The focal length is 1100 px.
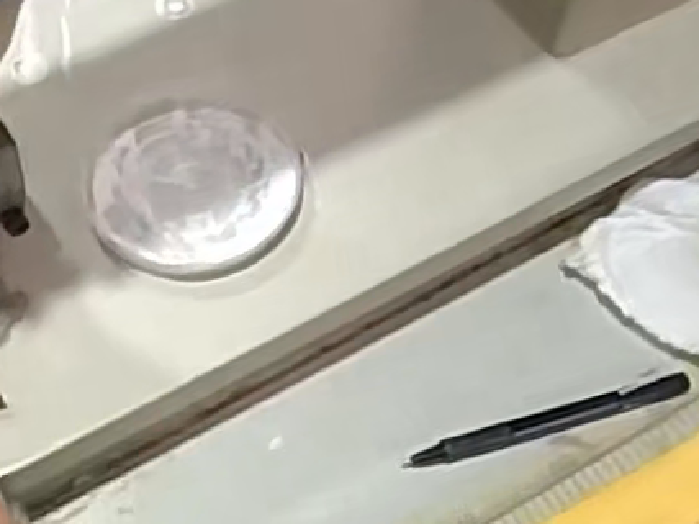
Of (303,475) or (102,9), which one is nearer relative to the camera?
(303,475)

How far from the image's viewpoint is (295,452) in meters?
0.46

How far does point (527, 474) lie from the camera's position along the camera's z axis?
0.47 metres

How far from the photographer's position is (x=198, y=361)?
1.343 ft

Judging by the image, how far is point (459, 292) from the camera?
0.51 m

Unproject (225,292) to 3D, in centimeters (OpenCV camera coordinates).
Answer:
(-4.9, 1.2, 43.2)

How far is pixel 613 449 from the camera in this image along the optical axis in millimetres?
483

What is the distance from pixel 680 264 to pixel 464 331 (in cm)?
10.1

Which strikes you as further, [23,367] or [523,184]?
[523,184]

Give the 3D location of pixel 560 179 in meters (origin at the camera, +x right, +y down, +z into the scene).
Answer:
(0.086, -0.034, 0.479)

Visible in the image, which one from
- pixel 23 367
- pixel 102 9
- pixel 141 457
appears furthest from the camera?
pixel 102 9

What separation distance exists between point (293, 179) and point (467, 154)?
78mm

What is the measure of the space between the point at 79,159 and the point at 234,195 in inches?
2.71

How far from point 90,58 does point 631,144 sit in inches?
9.27

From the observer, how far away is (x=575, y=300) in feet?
1.67

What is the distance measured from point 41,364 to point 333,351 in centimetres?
13.7

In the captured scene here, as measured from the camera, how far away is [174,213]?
449mm

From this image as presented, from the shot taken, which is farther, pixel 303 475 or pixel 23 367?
pixel 303 475

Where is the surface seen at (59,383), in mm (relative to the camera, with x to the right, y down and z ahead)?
(-108, 46, 401)

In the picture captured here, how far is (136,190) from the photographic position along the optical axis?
45.2 cm

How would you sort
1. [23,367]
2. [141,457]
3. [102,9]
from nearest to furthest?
[23,367]
[141,457]
[102,9]

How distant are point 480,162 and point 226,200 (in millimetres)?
110

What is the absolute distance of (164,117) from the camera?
1.551 feet
